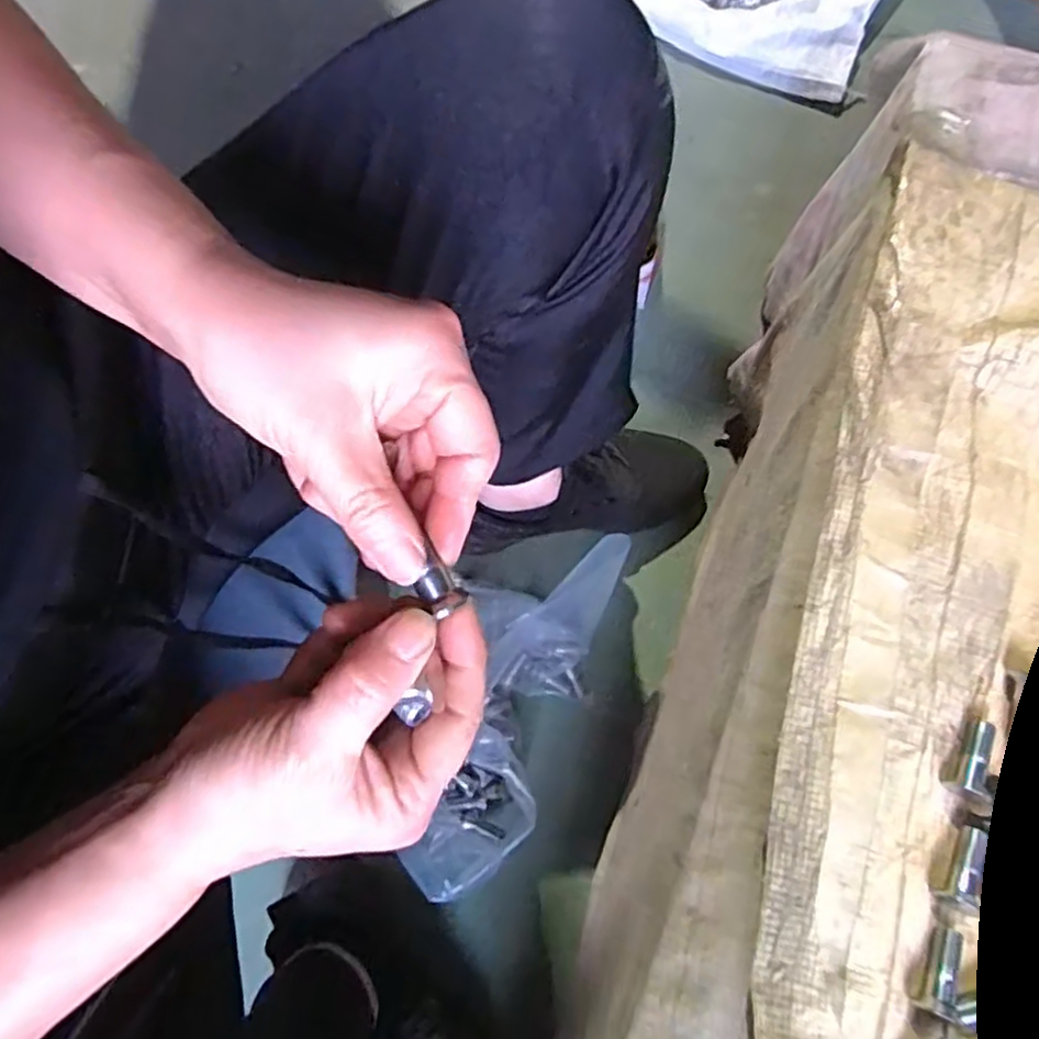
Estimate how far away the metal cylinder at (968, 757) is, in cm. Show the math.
Endpoints: (976, 717), (966, 795)
True size ≈ 3.6 cm
Size in pixels = √((976 - 966)² + (795 - 717)²) = 79 px
Focal length ≈ 730 px
Depth = focal length · true size / size in pixels = 730 · 3.6 / 79 = 33.3 cm
